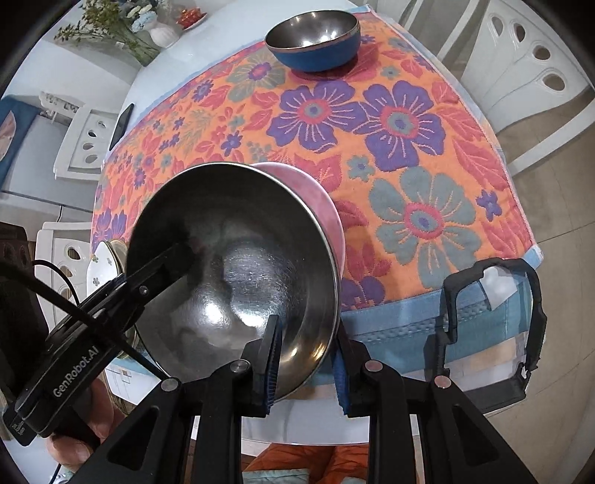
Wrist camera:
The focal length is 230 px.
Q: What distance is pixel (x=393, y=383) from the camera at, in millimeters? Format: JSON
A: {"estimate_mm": 65}
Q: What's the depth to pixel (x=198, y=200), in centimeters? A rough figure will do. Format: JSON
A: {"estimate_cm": 12}
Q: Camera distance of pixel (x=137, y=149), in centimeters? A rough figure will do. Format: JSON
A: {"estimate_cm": 34}
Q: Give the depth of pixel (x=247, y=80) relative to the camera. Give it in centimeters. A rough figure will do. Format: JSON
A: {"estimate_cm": 26}
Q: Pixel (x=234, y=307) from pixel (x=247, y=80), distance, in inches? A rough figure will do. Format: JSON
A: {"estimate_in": 13}
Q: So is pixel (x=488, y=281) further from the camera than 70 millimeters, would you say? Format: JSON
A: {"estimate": true}
